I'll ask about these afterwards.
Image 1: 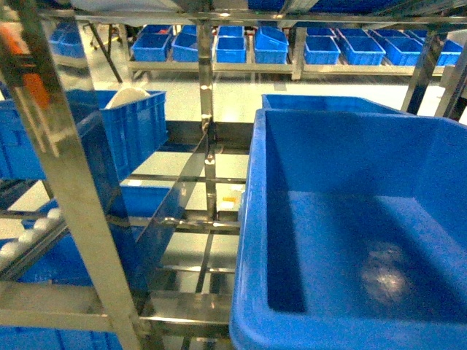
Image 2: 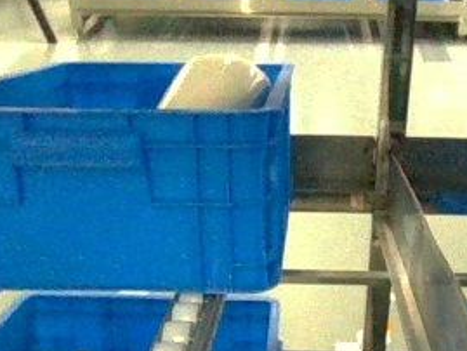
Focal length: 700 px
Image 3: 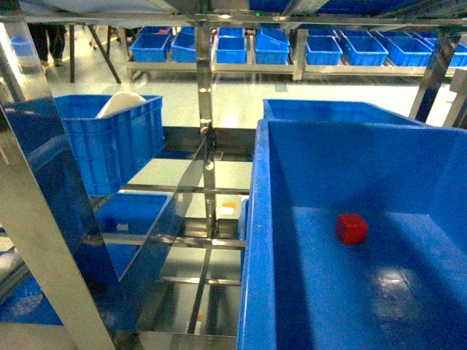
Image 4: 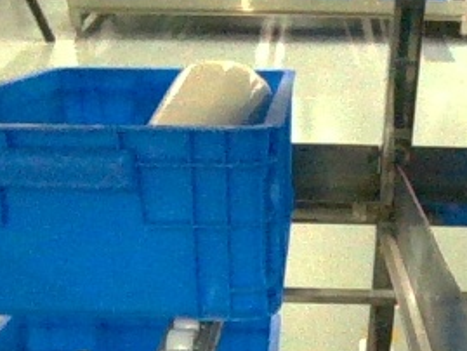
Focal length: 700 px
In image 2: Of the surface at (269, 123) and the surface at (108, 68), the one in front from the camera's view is the surface at (269, 123).
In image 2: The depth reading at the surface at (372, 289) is 1082 mm.
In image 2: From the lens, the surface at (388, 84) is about 921 mm away.
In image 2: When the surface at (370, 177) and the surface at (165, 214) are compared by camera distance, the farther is the surface at (370, 177).
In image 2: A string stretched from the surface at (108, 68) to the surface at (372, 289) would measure 507 mm.
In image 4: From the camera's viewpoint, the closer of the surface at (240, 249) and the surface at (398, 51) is the surface at (240, 249).
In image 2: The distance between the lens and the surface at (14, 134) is 582 mm.
